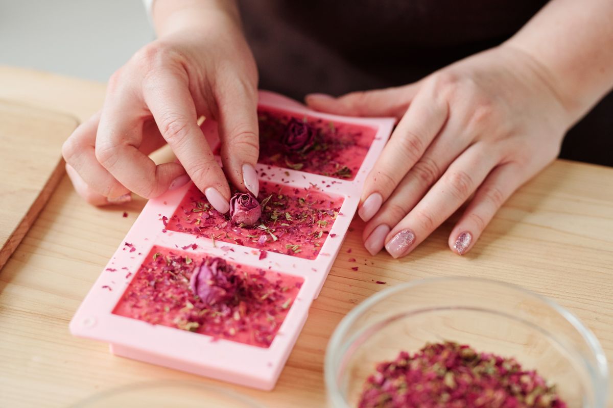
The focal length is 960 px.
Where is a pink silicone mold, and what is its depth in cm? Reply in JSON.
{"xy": [236, 252], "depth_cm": 50.0}
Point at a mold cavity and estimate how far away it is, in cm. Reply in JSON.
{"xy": [210, 297], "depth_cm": 47.1}
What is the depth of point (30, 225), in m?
0.548
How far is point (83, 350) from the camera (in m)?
0.481
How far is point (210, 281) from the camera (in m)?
0.470
